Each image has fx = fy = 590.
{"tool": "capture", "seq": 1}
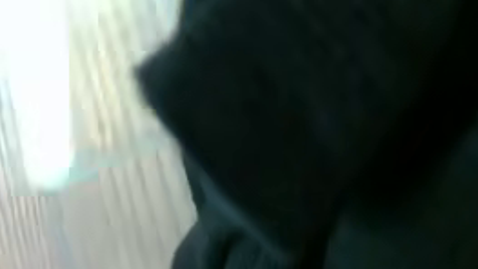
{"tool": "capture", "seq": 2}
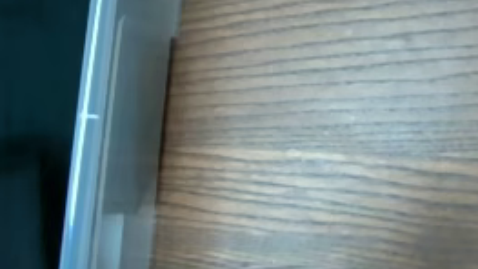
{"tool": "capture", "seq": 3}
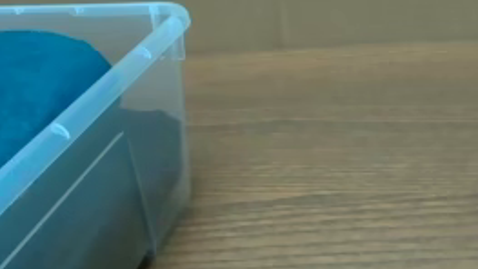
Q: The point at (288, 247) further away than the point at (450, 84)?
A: No.
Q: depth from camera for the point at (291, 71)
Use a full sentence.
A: Seen from the camera, the point at (291, 71) lies at a depth of 0.596 m.
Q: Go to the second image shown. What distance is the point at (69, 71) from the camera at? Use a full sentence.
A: The estimated depth of the point at (69, 71) from the camera is 0.357 m.
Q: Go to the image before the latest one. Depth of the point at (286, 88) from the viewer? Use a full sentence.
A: The point at (286, 88) lies at roughly 0.394 m from the camera.
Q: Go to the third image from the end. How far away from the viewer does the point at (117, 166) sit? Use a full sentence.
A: The camera depth at the point at (117, 166) is 0.275 m.
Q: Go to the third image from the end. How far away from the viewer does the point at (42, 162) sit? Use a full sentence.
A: The distance from the camera to the point at (42, 162) is 0.287 m.
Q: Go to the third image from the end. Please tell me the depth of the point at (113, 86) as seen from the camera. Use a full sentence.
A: Seen from the camera, the point at (113, 86) lies at a depth of 0.260 m.
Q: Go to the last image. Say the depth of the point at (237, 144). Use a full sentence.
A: The point at (237, 144) is at a depth of 0.490 m.
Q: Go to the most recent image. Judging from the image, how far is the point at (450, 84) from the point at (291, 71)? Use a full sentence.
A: In the real scene, the point at (450, 84) and the point at (291, 71) are separated by 0.156 m, point to point.
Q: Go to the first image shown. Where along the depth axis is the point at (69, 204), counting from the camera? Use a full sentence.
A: The image puts the point at (69, 204) at a depth of 0.289 m.
